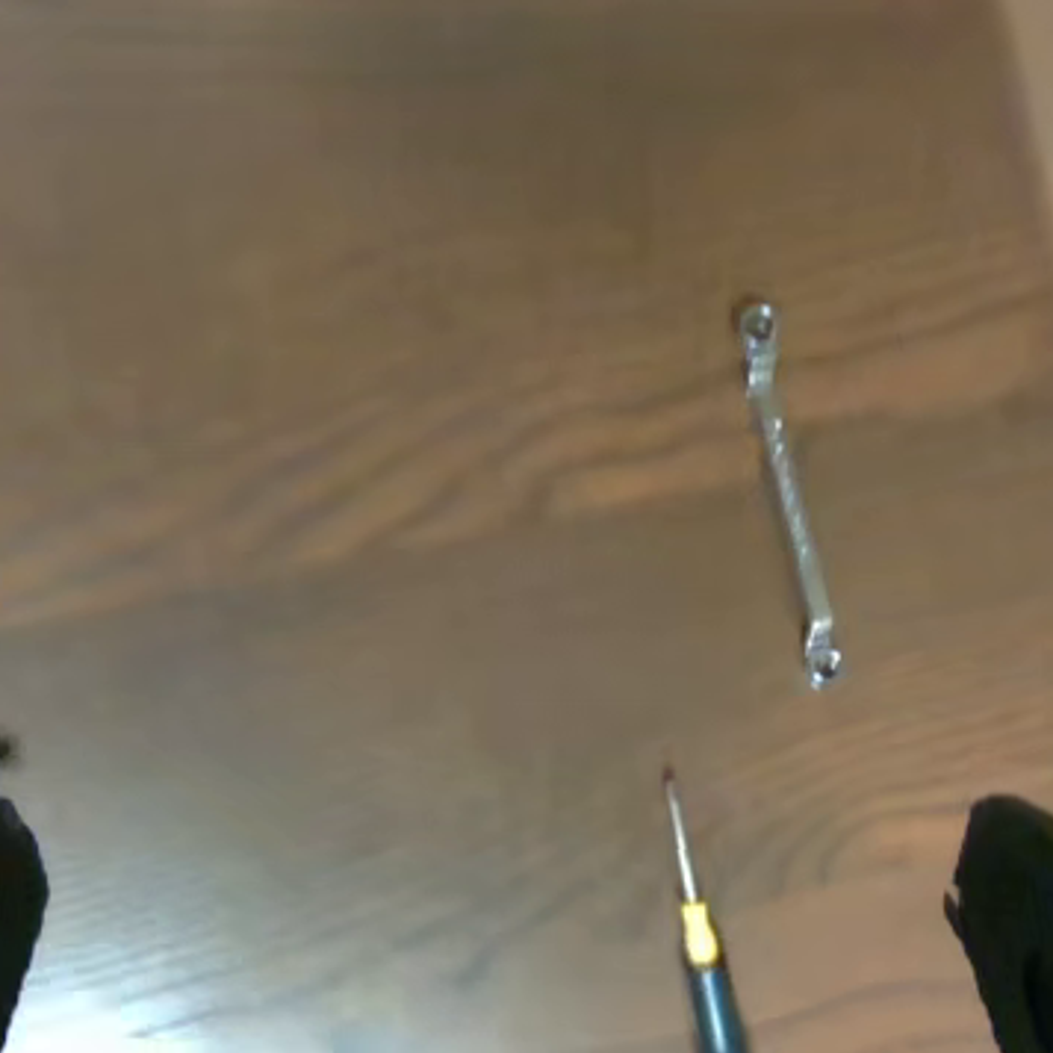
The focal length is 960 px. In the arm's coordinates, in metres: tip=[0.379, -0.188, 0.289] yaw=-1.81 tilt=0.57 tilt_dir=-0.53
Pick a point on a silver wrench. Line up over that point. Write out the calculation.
Silver wrench: pixel (756, 325)
Going straight down, the gripper lands at: (360, 699)
Offset right in the picture ≈ 0.170 m
Offset up in the picture ≈ 0.162 m
Picture right, in the arm's axes = (cos(yaw), sin(yaw)) = (cos(-1.81), sin(-1.81)) = (-0.237, -0.972)
Picture up, in the arm's axes = (-sin(yaw), cos(yaw)) = (0.972, -0.237)
Move = offset right × picture right + offset up × picture up = 0.170 × (-0.237, -0.972) + 0.162 × (0.972, -0.237) = (0.117, -0.204) m
Target = tip + move = (0.379, -0.188) + (0.117, -0.204) = (0.496, -0.392) m
Distance to move = √(0.117² + (-0.204)²) = 0.235 m
Already lined up (within 0.02 m)? 0.235 ≥ 0.02, so no
